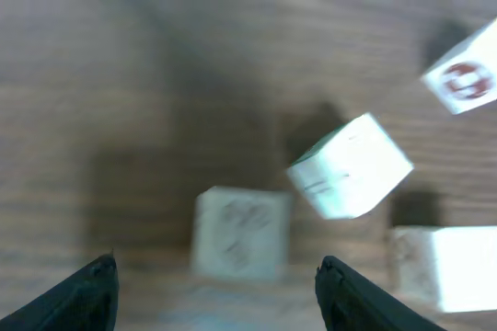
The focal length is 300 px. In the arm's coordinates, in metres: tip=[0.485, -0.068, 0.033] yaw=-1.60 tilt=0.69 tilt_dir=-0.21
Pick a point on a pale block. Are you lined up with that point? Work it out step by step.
Pale block: pixel (238, 229)
Going straight down, the gripper lands at: (211, 267)
Gap right in the image ≈ 0.010 m
Gap up in the image ≈ 0.014 m
Image right, in the arm's axes = (cos(yaw), sin(yaw)) = (cos(-1.60), sin(-1.60)) = (-0.029, -1.000)
Image up, in the arm's axes = (-sin(yaw), cos(yaw)) = (1.000, -0.029)
Move = gap right · image right + gap up · image up = 0.010 · (-0.029, -1.000) + 0.014 · (1.000, -0.029) = (0.014, -0.010) m
New position = tip + move = (0.485, -0.068) + (0.014, -0.010) = (0.499, -0.078) m
Distance to move = √(0.014² + (-0.010)²) = 0.017 m
Lined up (within 0.02 m)? 0.017 < 0.02, so yes
